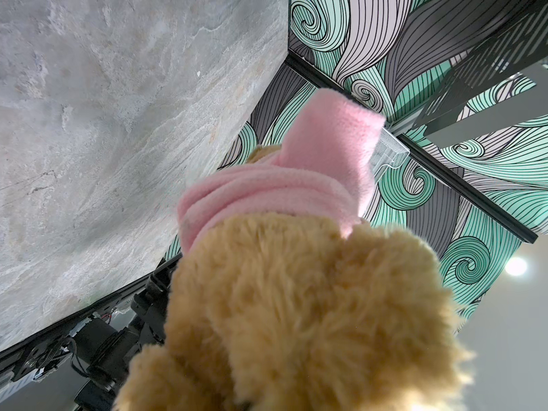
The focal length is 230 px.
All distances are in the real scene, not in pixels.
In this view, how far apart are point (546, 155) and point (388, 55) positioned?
0.378 meters

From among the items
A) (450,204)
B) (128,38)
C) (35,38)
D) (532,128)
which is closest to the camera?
(35,38)

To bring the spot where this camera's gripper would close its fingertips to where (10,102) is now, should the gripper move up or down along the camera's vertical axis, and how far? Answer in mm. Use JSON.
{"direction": "up", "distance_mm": 127}

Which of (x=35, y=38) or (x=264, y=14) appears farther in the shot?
(x=264, y=14)

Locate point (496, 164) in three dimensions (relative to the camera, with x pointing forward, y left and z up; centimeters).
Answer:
(56.4, -56.2, 9.7)

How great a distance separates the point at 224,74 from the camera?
434mm

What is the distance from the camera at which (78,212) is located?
30.8cm

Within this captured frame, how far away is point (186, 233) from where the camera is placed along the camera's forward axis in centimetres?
12.4

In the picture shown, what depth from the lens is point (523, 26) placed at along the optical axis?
0.265 metres

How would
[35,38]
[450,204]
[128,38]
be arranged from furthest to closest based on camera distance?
1. [450,204]
2. [128,38]
3. [35,38]

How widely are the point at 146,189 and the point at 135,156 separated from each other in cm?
8.5

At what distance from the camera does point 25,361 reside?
360 millimetres

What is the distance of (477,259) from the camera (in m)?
0.724

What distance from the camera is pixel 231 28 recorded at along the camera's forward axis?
0.376 metres

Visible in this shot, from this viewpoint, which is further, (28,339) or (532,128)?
(532,128)

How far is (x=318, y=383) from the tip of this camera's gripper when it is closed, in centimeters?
4.0

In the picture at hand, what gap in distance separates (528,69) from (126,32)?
38.4 centimetres

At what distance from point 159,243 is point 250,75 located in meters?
0.452

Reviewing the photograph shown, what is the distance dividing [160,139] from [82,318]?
1.182ft

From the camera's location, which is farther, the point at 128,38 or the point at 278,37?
the point at 278,37

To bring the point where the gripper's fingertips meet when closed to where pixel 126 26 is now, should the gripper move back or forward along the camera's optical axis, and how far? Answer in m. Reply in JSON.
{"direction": "forward", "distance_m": 0.138}

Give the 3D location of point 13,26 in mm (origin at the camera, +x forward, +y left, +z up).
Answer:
(165, 175, 113)

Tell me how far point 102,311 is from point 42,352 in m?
0.122

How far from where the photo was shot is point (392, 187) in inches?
28.90

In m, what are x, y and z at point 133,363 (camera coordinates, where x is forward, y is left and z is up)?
(0.073, 0.044, -0.047)

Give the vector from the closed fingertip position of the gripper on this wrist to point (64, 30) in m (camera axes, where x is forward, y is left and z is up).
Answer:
(0.098, 0.167, 0.182)

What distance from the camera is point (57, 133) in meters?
0.229
